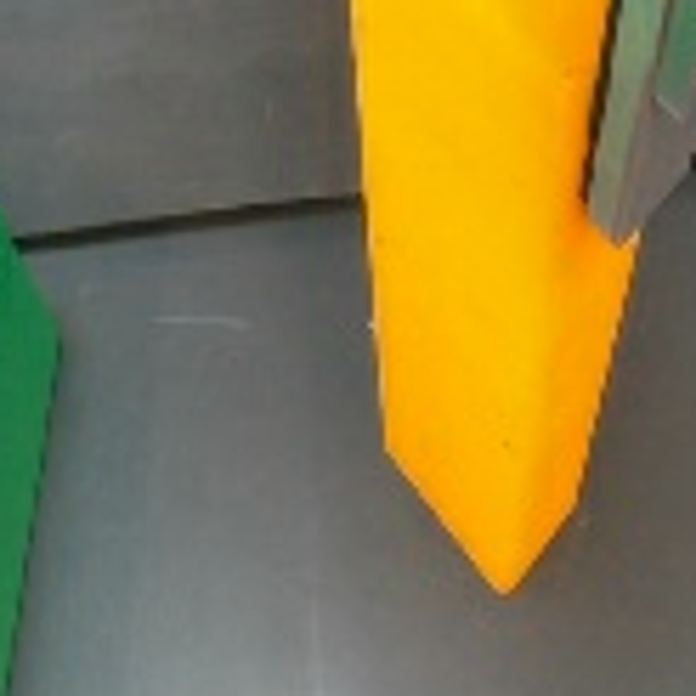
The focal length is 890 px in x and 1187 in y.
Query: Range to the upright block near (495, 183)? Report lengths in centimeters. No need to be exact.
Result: 14 cm
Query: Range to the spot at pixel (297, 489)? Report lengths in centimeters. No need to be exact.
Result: 26 cm
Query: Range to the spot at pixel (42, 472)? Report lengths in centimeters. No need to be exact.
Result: 27 cm
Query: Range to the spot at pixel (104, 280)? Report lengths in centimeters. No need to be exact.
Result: 29 cm
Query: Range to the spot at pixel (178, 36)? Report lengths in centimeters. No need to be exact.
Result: 28 cm
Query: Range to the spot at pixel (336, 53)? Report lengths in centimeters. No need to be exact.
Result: 28 cm
